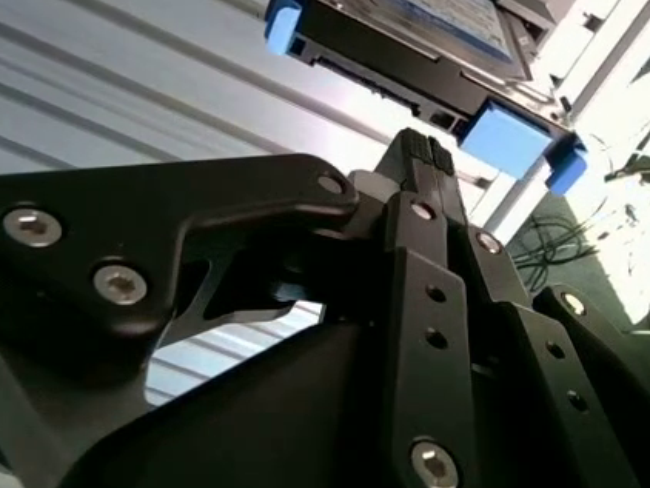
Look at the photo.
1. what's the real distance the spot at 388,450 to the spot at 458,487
0.8 centimeters
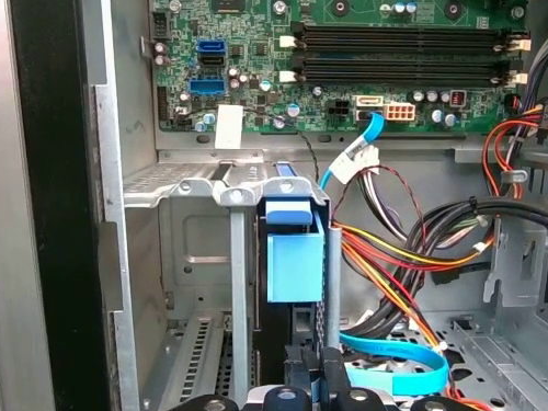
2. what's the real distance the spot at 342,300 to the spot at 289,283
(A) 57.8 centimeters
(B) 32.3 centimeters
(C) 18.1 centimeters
C
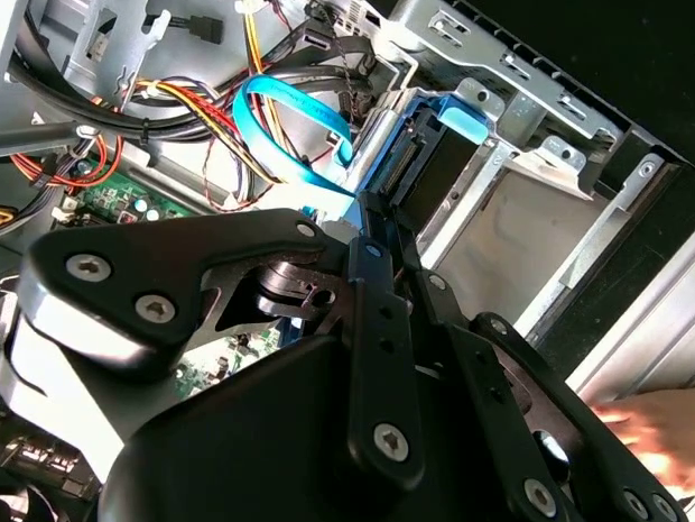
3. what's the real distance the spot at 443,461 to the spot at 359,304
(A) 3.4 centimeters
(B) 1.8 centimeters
A
